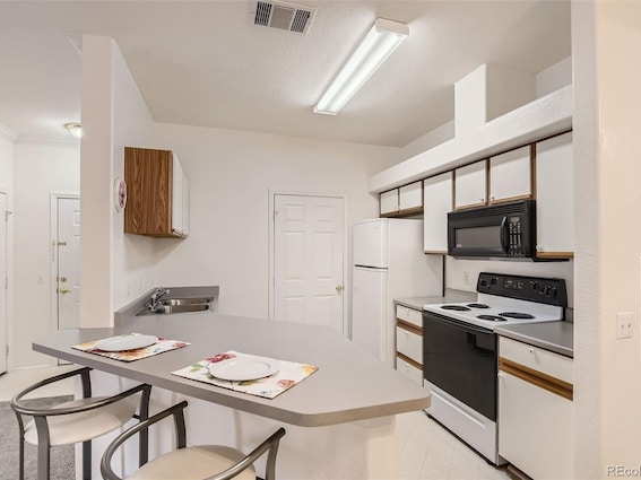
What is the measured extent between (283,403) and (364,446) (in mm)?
358

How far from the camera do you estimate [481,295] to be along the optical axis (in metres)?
3.07

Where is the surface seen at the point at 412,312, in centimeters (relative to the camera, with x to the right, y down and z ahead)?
(82, 65, 315)

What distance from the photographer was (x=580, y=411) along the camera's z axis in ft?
5.24

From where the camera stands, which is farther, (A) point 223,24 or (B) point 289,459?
(A) point 223,24

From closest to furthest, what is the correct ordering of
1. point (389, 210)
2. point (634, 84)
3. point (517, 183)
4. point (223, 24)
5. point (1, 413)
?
point (634, 84) → point (223, 24) → point (517, 183) → point (1, 413) → point (389, 210)

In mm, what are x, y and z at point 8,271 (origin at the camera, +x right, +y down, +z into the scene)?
(-3396, 345, 3754)

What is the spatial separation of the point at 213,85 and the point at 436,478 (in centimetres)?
315

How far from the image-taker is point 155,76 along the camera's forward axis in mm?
2613

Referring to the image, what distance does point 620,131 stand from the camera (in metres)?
1.56

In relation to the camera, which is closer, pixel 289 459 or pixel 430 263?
pixel 289 459

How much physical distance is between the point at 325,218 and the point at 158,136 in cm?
201

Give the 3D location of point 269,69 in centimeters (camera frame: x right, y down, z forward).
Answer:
(-37, -123, 250)

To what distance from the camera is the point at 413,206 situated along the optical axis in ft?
11.8

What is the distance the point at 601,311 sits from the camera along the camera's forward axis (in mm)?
1510

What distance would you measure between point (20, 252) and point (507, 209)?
4.85 meters

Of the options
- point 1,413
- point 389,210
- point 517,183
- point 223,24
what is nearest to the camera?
point 223,24

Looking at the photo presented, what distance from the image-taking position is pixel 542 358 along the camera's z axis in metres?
1.86

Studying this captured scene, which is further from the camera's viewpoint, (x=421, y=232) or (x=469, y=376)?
(x=421, y=232)

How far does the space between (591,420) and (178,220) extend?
2.84 m

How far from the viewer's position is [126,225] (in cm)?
236

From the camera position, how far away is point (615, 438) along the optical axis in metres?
1.54

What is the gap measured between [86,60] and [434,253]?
3.03 meters
